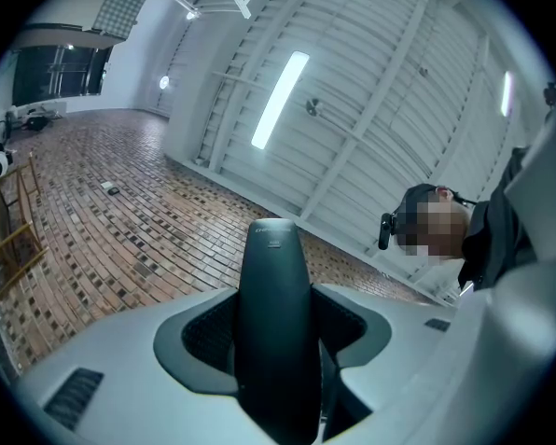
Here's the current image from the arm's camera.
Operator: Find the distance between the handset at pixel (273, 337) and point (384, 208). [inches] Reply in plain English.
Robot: Around 101.8 inches.
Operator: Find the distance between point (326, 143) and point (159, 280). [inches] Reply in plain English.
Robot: Around 86.1 inches.
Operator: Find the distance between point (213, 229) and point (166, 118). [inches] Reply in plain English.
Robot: Around 200.7 inches.
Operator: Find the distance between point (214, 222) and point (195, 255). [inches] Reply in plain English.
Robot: Around 15.4 inches.
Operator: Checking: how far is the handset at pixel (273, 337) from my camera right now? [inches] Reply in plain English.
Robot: Its depth is about 3.1 inches.
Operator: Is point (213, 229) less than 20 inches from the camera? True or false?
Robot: False.
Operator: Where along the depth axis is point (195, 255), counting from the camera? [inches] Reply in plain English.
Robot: That's 34.2 inches.
